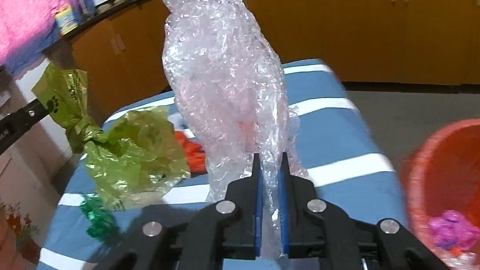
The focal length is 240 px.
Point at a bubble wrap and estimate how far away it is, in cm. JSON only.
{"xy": [225, 74], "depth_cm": 10.9}
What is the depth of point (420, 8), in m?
0.827
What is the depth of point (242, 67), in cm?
11.2
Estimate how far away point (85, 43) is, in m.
1.020
